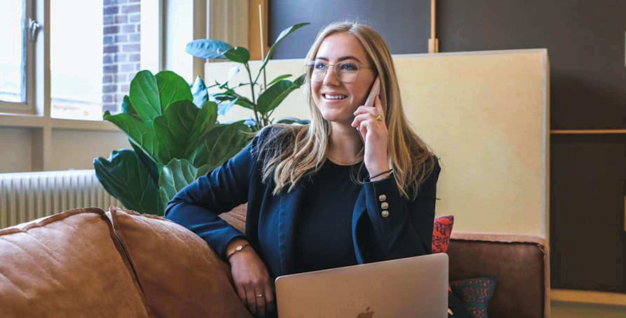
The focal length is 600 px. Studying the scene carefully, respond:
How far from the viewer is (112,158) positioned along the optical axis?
2293 mm

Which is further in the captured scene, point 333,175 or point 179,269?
point 333,175

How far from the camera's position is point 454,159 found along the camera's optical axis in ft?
10.3

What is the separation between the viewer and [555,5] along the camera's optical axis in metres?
4.18

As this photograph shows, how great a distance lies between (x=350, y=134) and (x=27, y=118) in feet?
6.98

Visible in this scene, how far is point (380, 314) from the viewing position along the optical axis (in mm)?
1067

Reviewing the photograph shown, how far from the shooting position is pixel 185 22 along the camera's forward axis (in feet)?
14.0

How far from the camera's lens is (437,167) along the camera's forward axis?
1.66 metres

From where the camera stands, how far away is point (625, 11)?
13.3 feet

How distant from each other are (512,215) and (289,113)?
1301 millimetres

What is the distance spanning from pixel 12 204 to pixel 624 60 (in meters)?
3.80

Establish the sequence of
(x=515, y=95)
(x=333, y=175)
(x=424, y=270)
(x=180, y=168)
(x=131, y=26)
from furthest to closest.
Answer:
(x=131, y=26), (x=515, y=95), (x=180, y=168), (x=333, y=175), (x=424, y=270)

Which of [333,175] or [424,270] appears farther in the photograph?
[333,175]

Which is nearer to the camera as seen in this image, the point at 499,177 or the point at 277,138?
the point at 277,138

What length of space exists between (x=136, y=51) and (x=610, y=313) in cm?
363

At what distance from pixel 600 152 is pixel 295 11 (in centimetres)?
247

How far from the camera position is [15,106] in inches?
123

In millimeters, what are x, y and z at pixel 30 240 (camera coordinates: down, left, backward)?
(125, 433, -925)

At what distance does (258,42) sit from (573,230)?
8.98 feet

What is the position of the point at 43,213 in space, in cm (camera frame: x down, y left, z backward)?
(27, 132, -297)

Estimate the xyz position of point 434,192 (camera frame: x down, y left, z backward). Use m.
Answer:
(0.09, -0.33, -1.63)

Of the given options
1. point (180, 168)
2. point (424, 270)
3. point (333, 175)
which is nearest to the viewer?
point (424, 270)

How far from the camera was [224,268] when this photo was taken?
1.31 m
